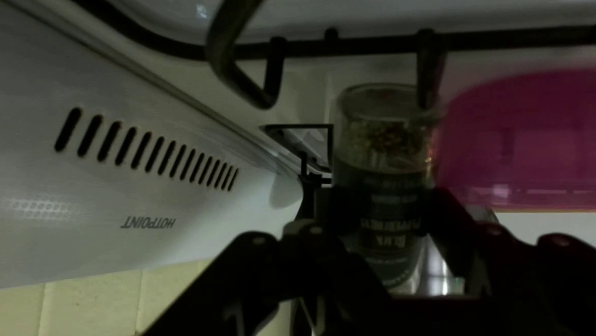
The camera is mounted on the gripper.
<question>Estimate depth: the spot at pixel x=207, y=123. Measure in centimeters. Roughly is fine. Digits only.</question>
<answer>25</answer>
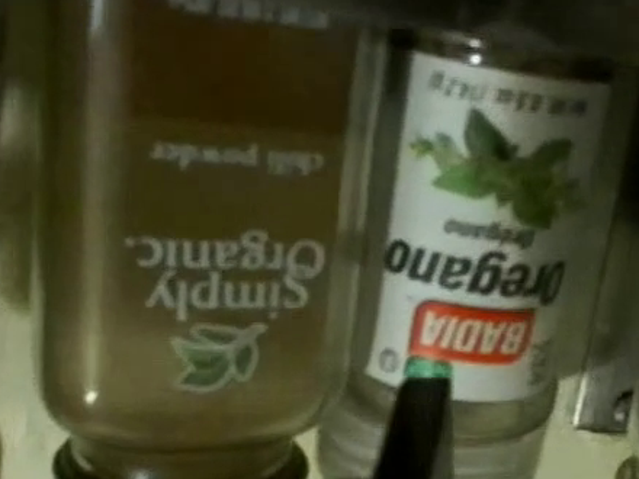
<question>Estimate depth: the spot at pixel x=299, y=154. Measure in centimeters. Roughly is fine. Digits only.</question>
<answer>17</answer>
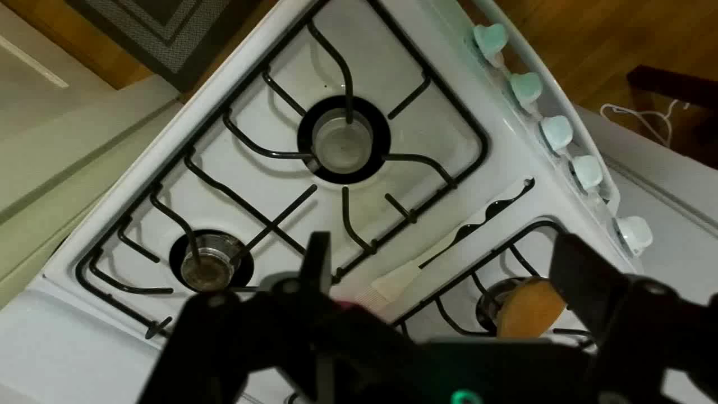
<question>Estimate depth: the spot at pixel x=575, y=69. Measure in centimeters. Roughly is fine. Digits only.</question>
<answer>140</answer>
